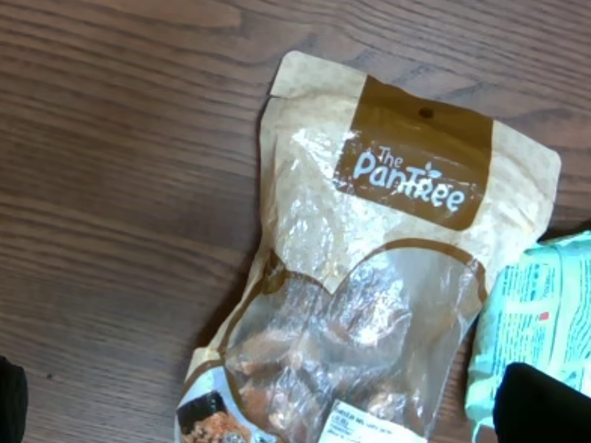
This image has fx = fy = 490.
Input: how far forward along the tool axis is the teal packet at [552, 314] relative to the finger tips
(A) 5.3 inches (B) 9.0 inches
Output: (A)
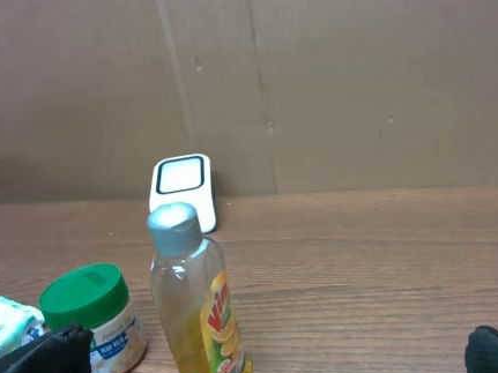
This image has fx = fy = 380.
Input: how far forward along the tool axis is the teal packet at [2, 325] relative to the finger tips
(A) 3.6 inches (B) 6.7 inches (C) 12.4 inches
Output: (B)
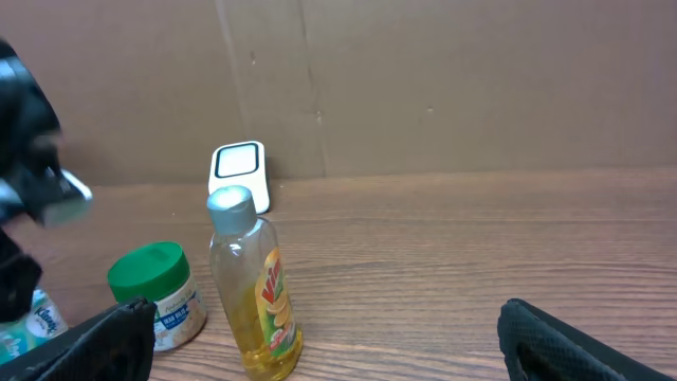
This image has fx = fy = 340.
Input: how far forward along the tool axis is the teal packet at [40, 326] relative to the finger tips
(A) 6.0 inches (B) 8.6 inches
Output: (A)
